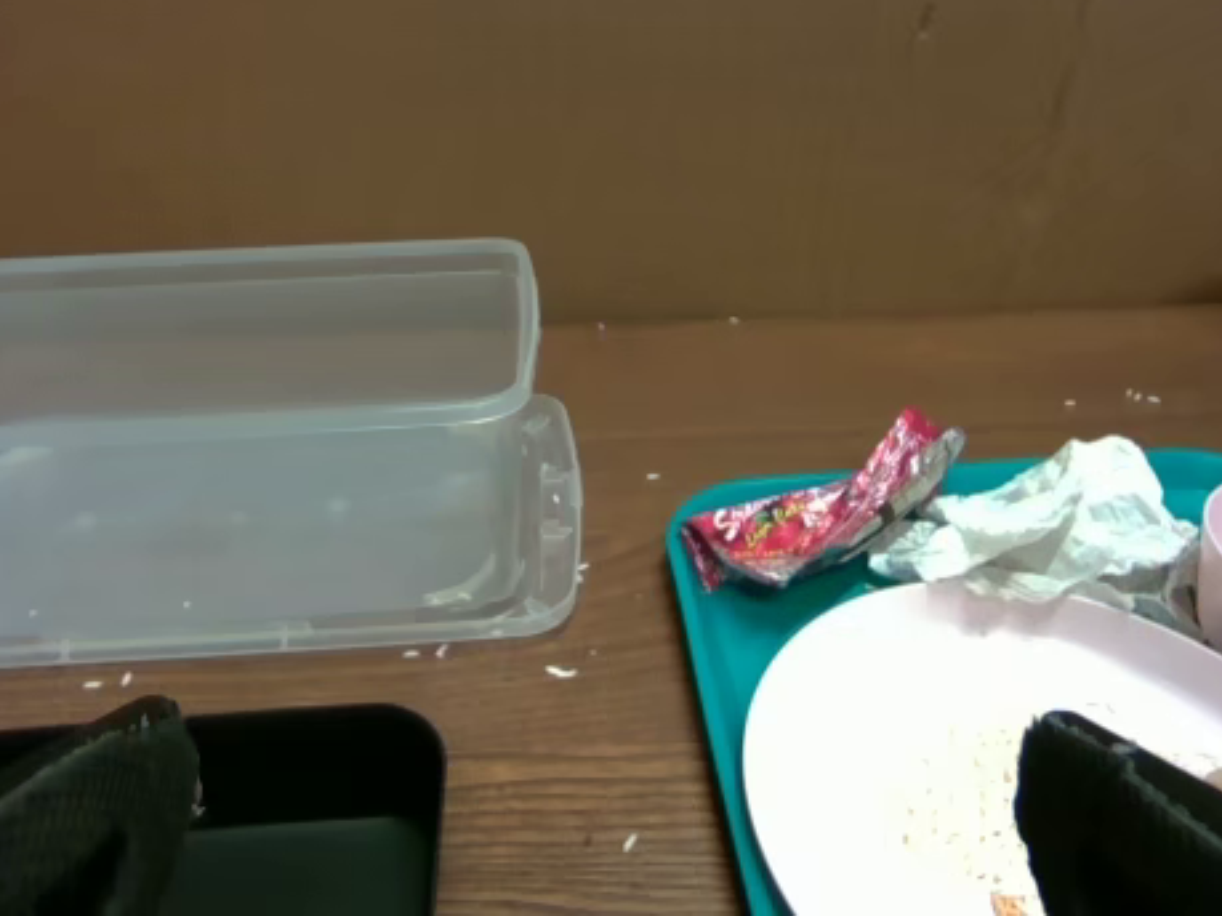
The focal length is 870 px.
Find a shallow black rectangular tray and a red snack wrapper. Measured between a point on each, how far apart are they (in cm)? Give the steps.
Shallow black rectangular tray: pixel (315, 840), depth ≈ 26.6 cm
Red snack wrapper: pixel (762, 541), depth ≈ 36.5 cm
Difference across the image ≈ 17.6 cm
Depth difference = 36.5 − 26.6 = 9.9 cm
Straight-line distance = √(difference across the image² + depth difference²) = √(17.6² + 9.9²) = 20.2 cm
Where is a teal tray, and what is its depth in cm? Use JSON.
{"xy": [741, 621], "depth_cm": 34.7}
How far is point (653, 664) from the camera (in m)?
0.33
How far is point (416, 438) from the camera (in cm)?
29.0
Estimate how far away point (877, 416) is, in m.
0.50
